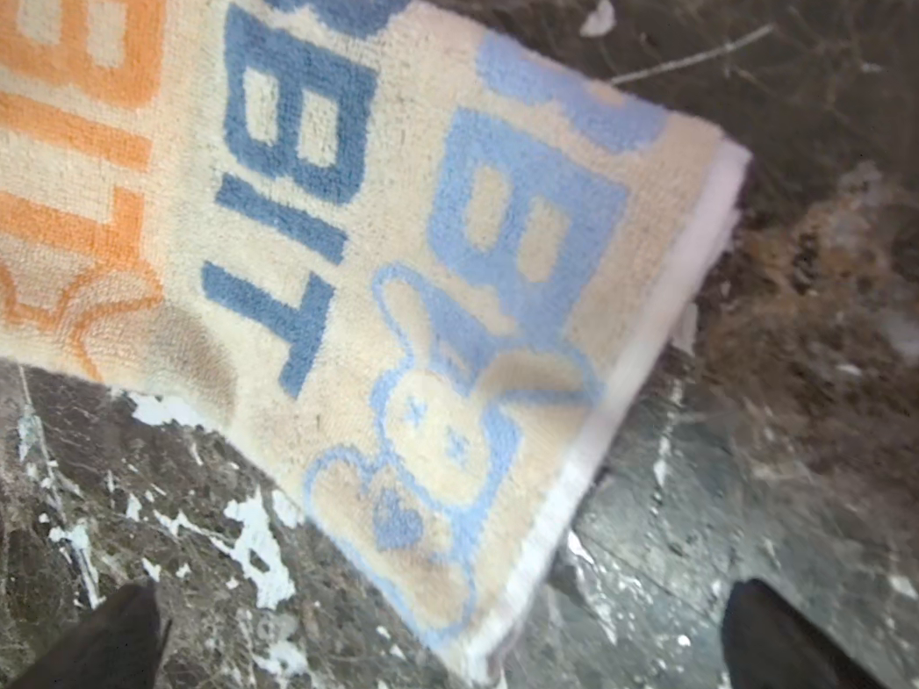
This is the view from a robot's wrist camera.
How far is the cream towel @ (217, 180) from my fingertips? Something like 112 millimetres.
